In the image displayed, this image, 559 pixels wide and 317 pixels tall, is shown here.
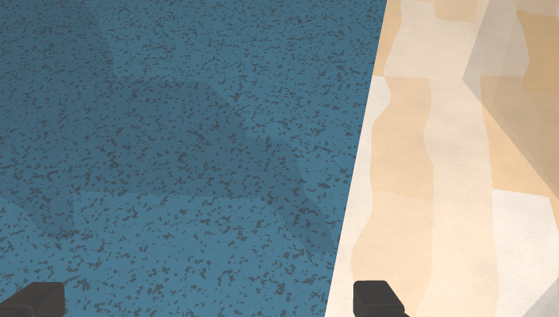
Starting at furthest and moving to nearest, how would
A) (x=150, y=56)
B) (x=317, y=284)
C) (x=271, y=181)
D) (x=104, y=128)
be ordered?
(x=150, y=56)
(x=104, y=128)
(x=271, y=181)
(x=317, y=284)

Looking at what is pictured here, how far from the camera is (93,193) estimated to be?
215 millimetres

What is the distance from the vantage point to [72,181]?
0.725 feet

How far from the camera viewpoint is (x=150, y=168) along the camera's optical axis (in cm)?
22.4

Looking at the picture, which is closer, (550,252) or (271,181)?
(550,252)

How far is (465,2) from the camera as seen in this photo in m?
0.306

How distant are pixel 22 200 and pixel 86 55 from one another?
0.112m

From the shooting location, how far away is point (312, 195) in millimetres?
208

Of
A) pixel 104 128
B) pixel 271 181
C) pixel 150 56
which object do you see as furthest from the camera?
pixel 150 56

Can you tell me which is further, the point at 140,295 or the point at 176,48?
the point at 176,48

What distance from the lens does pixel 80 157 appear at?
231mm

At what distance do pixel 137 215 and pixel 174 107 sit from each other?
7.1cm

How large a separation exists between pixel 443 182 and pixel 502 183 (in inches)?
0.99

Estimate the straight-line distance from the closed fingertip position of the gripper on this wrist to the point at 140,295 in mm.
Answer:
46

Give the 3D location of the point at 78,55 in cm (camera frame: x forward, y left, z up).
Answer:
(29.0, 12.4, 6.3)

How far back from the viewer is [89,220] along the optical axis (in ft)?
0.672

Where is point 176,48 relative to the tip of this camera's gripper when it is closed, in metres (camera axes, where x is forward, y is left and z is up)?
(0.143, 0.041, 0.111)

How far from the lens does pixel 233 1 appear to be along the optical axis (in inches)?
12.76

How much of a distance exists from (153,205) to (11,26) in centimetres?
20.0

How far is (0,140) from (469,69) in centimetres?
25.2

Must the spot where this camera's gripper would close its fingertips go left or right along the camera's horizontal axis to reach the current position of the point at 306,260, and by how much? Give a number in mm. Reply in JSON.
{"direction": "right", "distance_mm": 32}

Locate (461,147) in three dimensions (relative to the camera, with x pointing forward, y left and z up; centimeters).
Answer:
(22.1, -8.5, 0.5)

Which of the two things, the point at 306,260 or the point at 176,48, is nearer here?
the point at 306,260

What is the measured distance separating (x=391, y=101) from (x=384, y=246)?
8.8 centimetres

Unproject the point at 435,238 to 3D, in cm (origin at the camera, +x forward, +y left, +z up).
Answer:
(18.9, -6.3, -3.2)

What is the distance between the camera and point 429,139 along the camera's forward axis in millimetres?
226
